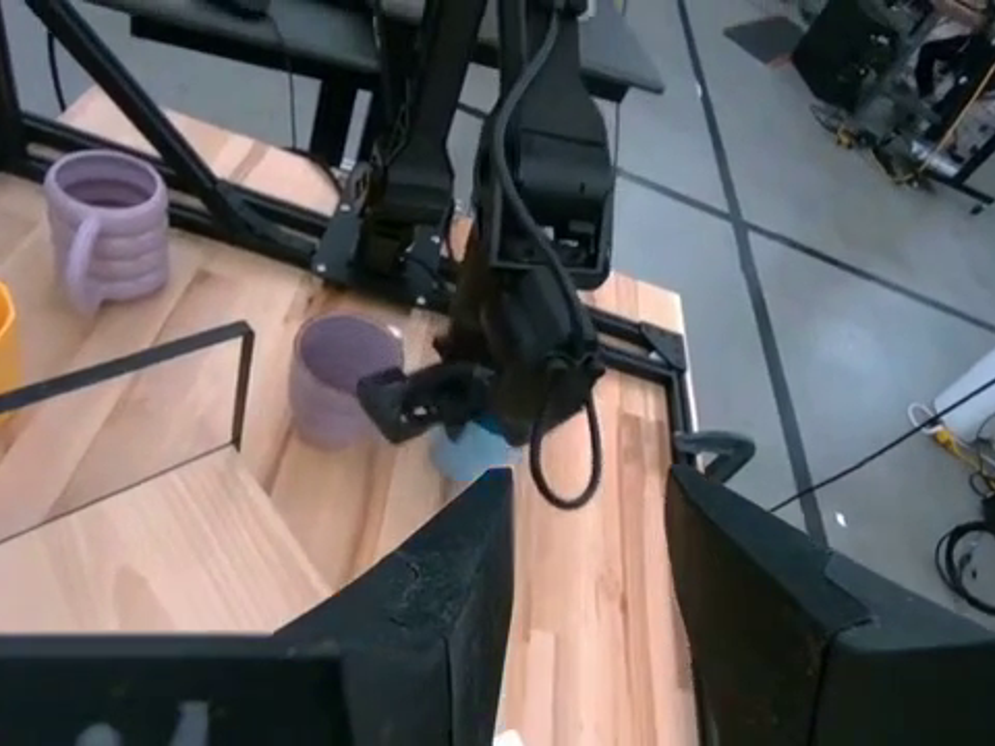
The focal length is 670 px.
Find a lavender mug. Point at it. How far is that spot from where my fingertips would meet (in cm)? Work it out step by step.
Where the fingertips would meet: pixel (599, 492), depth ≈ 10.9 cm
Lavender mug: pixel (108, 199), depth ≈ 56.6 cm
Forward = object depth - fingertip depth = 56.6 - 10.9 = 45.7 cm
Right of the fingertips ≈ -37.4 cm
Down from the fingertips ≈ -17.1 cm
Distance = √(forward² + right² + down²) = √(45.7² + (-37.4)² + (-17.1)²) = 61.5 cm
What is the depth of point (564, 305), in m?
0.38
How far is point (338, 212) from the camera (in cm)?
74.5
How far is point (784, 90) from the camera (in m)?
4.71
